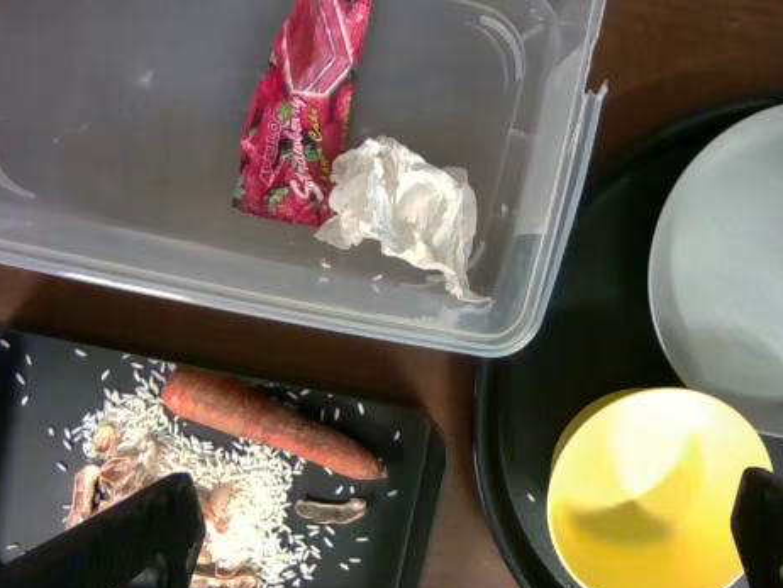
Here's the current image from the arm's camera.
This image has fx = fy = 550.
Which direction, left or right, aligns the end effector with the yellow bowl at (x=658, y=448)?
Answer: right
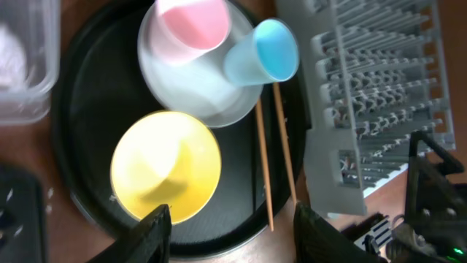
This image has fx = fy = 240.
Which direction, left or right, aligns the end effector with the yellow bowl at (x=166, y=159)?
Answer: left
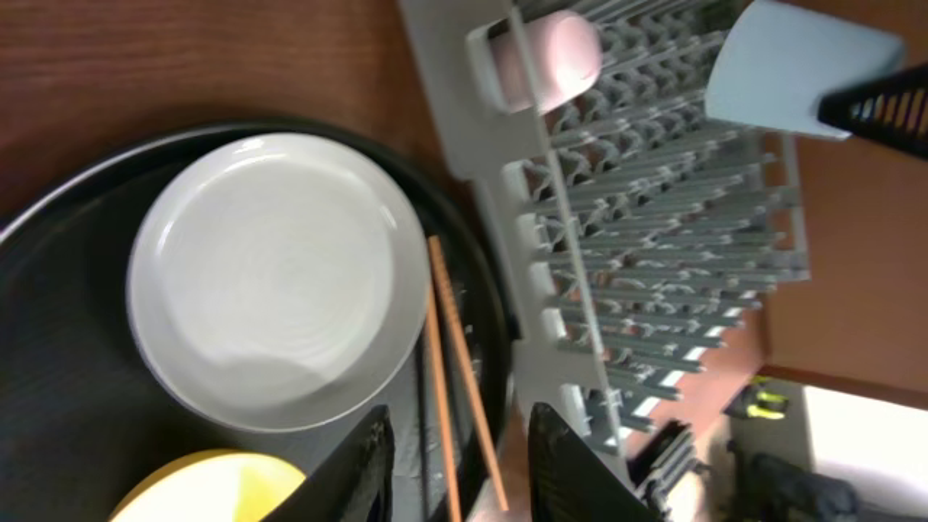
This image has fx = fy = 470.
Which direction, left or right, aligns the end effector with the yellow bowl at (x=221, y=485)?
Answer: left
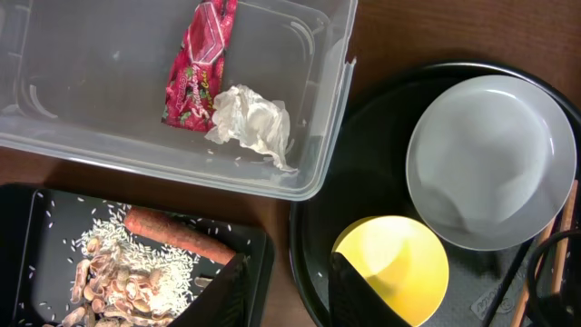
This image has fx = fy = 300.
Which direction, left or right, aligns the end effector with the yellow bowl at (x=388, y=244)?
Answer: right
